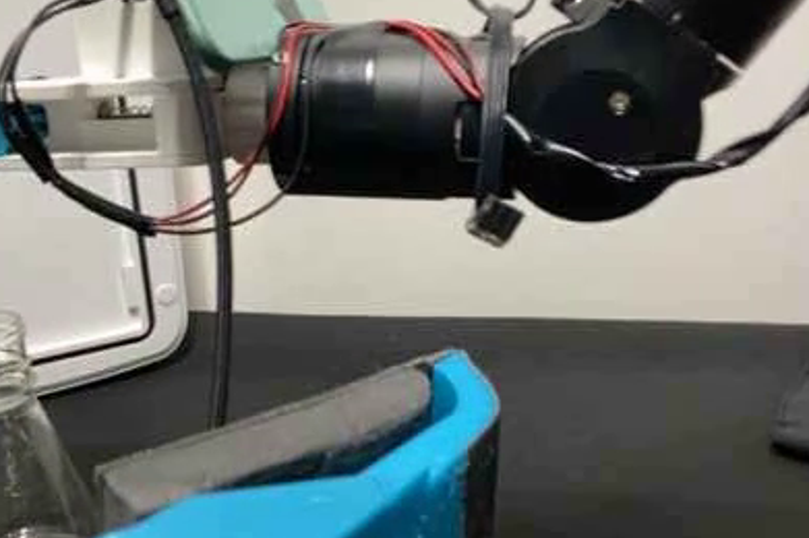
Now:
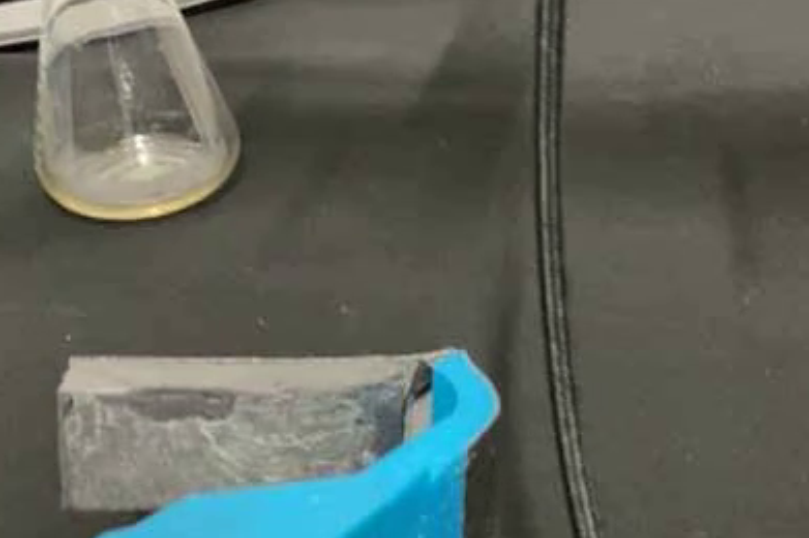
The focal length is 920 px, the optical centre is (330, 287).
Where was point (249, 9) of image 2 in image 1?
[150, 377]
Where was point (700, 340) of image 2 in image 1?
out of view
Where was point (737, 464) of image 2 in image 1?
out of view
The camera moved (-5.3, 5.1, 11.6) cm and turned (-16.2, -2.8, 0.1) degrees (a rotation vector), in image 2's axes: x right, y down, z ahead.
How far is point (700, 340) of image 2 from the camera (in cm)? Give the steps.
Same point in image 1: out of view, so can't triangulate
Depth by eye ≈ 26.3 cm
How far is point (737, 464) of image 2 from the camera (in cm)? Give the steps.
Same point in image 1: out of view, so can't triangulate
Depth by eye ≈ 22.2 cm
